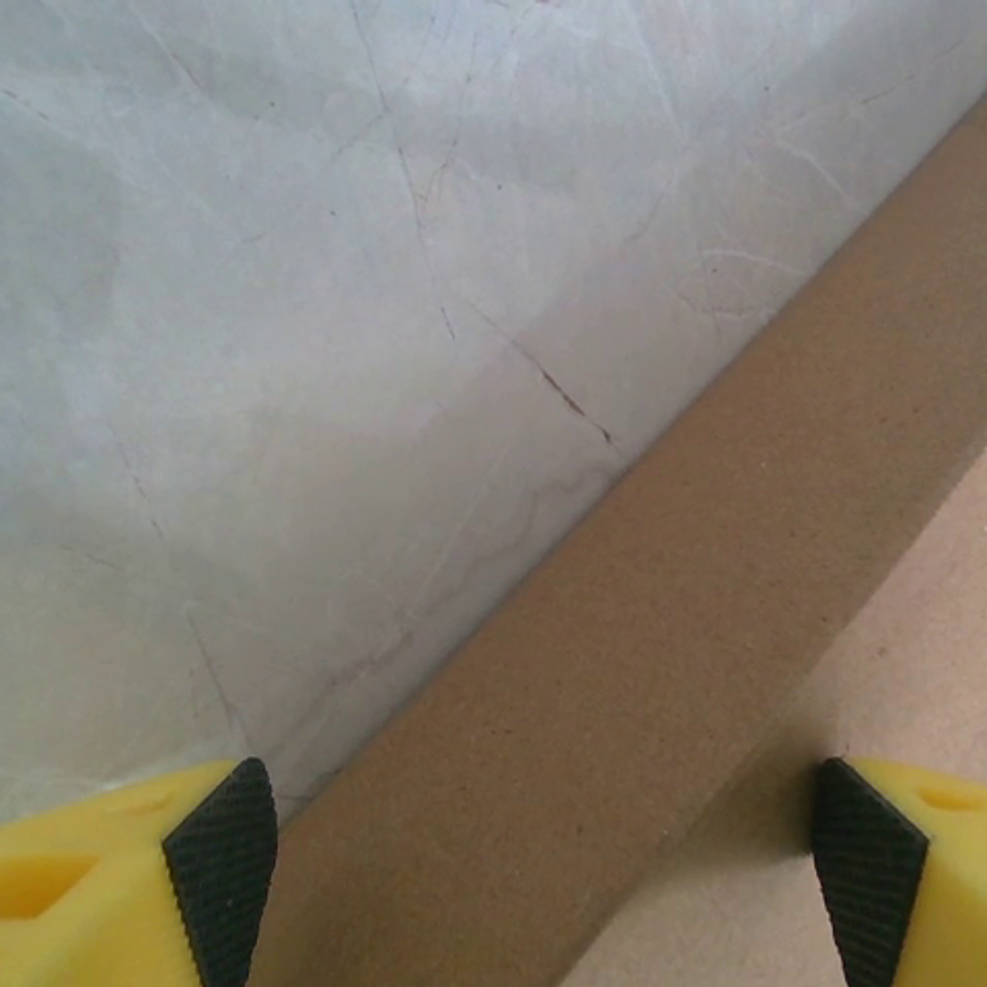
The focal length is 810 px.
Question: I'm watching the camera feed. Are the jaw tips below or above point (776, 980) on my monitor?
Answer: above

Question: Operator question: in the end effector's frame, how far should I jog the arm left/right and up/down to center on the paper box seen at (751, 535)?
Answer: 2.7 cm right, 2.3 cm up

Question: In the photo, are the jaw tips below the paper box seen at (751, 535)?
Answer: yes

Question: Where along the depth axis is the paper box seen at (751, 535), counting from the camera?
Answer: 10.1 cm

